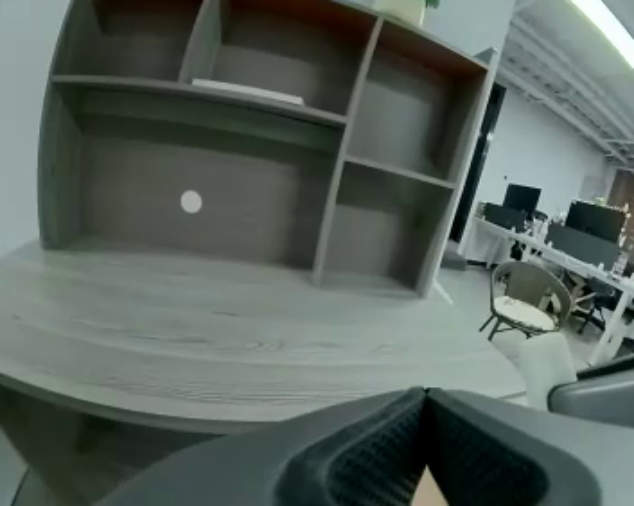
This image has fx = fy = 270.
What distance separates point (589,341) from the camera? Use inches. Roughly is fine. Maybe 66 in.
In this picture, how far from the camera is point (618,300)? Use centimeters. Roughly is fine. Roughly 159 cm.
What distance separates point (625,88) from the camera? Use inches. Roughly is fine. I'd say 56 in.
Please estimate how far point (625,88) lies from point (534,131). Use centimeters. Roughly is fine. It's about 149 cm.
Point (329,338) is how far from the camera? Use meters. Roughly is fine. Point (329,338) sits about 0.41 m away.
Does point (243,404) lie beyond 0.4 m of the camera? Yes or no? no
